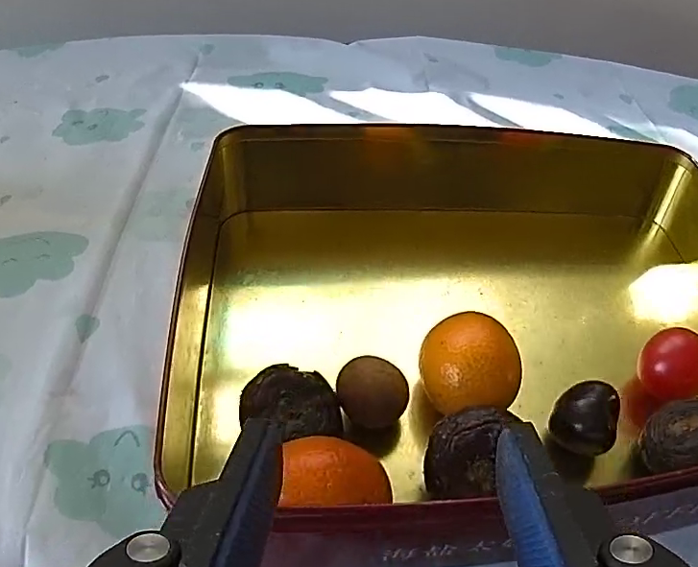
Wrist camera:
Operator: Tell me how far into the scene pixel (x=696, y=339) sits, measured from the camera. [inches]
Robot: 8.0 in, roughly.
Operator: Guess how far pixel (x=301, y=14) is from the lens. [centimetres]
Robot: About 55.4 cm.
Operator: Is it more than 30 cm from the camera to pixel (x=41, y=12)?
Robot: Yes
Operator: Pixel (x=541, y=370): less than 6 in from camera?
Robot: No
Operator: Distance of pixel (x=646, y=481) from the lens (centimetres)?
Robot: The depth is 13.8 cm.
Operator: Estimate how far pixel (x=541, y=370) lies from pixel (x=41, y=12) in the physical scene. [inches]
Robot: My estimate is 24.4 in.
